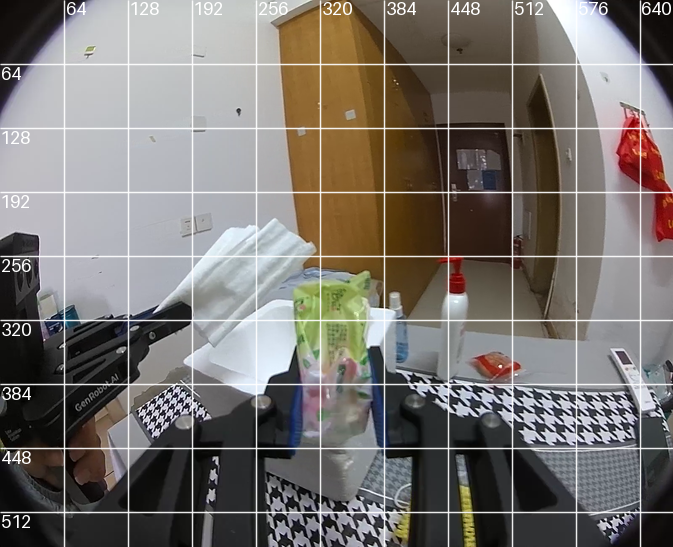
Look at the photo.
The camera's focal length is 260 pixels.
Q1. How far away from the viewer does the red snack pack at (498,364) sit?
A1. 350 mm

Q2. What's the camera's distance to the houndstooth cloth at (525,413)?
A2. 265 mm

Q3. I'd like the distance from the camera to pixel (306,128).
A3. 1415 mm

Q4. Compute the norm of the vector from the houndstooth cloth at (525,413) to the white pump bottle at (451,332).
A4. 177 mm

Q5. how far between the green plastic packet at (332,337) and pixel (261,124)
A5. 1641 mm

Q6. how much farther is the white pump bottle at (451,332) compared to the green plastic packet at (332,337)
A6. 246 mm

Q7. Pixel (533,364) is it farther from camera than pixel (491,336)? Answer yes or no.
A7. No

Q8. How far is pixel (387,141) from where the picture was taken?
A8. 1483 mm

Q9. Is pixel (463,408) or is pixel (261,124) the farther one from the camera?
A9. Pixel (261,124)

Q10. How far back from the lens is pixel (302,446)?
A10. 180 mm

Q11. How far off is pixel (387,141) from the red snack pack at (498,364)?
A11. 1564 mm

